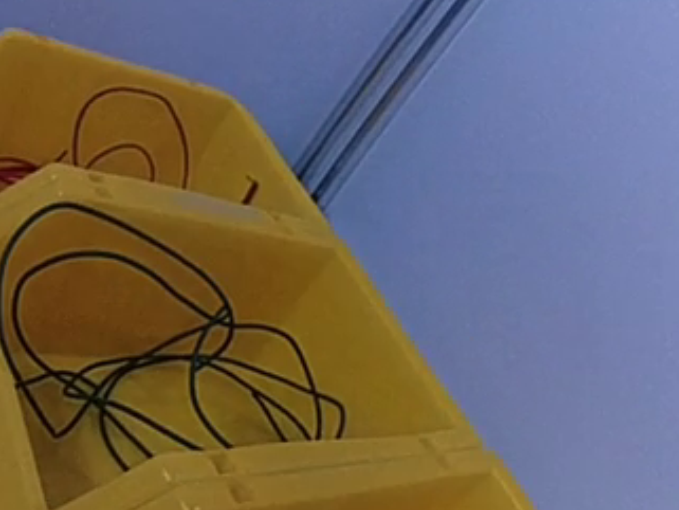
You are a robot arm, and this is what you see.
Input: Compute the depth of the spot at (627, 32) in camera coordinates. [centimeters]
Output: About 41.0 centimeters.
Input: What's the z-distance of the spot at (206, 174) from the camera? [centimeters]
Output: About 38.8 centimeters.
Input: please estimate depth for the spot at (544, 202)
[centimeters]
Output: About 43.0 centimeters.
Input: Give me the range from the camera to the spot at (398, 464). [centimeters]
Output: About 22.2 centimeters.
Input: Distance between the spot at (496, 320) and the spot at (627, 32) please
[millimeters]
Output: About 199 millimeters.
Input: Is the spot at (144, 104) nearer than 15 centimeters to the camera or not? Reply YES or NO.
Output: NO.
